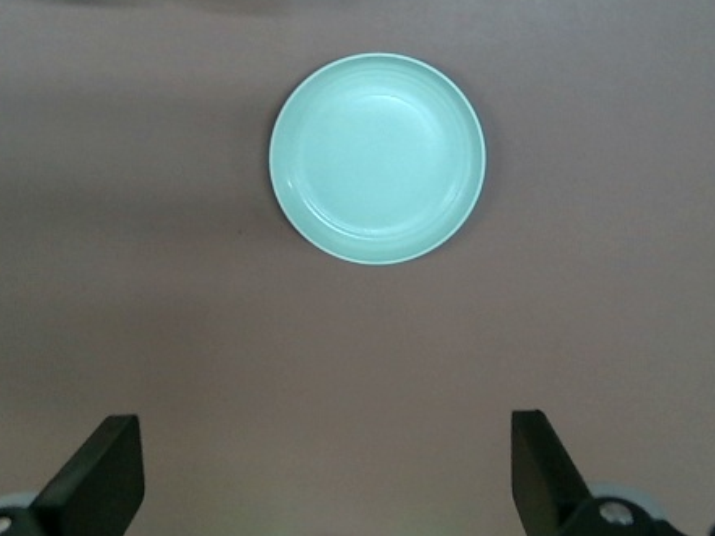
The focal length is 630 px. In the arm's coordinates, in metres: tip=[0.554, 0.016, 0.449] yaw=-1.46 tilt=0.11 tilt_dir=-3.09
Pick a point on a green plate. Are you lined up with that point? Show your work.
Green plate: at (378, 156)
Where the gripper would land: (366, 133)
Offset right in the image ≈ 0.011 m
Offset up in the image ≈ -0.022 m
Image right, in the arm's axes = (cos(yaw), sin(yaw)) = (cos(-1.46), sin(-1.46)) = (0.111, -0.994)
Image up, in the arm's axes = (-sin(yaw), cos(yaw)) = (0.994, 0.111)
Move = offset right * image right + offset up * image up = 0.011 * (0.111, -0.994) + (-0.022) * (0.994, 0.111) = (-0.021, -0.013) m
Goal = tip + move = (0.554, 0.016) + (-0.021, -0.013) = (0.533, 0.003) m
Distance to move = sqrt((-0.021)^2 + (-0.013)^2) = 0.025 m
Lined up (within 0.02 m)? 0.025 >= 0.02, so no
